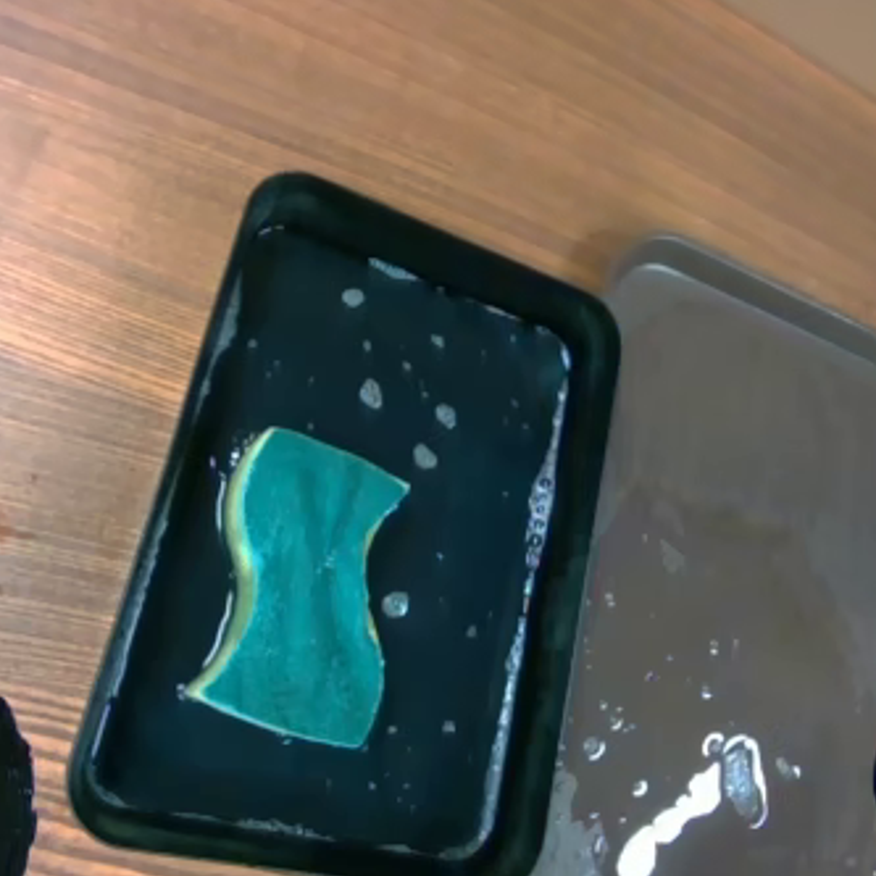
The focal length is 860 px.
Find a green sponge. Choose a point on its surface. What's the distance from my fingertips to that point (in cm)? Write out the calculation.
Where the fingertips would meet: pixel (446, 743), depth ≈ 9.5 cm
Green sponge: pixel (290, 677), depth ≈ 32.7 cm
Ahead = object depth - fingertip depth = 32.7 - 9.5 = 23.2 cm
Right of the fingertips ≈ -6.2 cm
Down from the fingertips ≈ 5.7 cm
Distance = √(ahead² + right² + down²) = √(23.2² + (-6.2)² + 5.7²) = 24.7 cm
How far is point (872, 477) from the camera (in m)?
0.516
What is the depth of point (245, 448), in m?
0.366
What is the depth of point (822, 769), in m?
0.454
